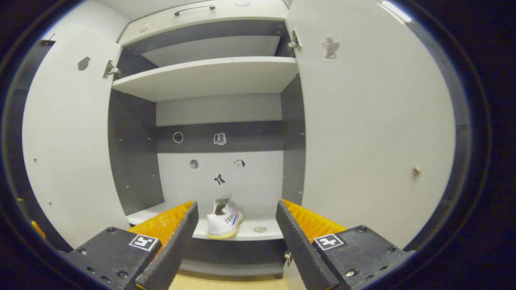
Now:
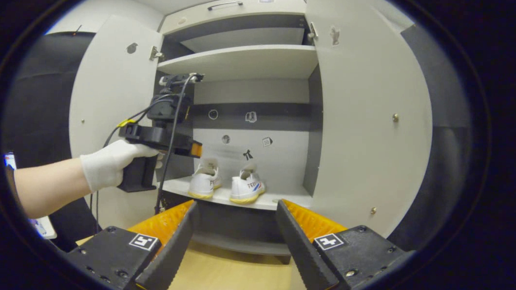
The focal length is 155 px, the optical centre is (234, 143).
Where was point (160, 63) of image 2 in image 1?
[116, 80]
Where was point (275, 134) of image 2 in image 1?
[247, 156]
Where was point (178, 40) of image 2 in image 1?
[138, 52]
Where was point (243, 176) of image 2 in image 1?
[218, 209]
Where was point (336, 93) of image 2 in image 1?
[327, 118]
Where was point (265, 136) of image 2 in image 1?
[237, 159]
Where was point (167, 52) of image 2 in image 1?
[125, 67]
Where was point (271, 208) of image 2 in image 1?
[253, 238]
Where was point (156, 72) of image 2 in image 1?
[111, 91]
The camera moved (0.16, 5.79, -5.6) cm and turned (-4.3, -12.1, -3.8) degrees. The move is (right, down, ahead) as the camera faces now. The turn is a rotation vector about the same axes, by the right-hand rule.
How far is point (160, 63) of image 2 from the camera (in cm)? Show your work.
In image 1: (116, 80)
Lens distortion: too large to triangulate
Estimated depth ≈ 42.4 cm
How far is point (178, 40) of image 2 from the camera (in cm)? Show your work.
In image 1: (138, 52)
Lens distortion: too large to triangulate
Estimated depth ≈ 46.3 cm
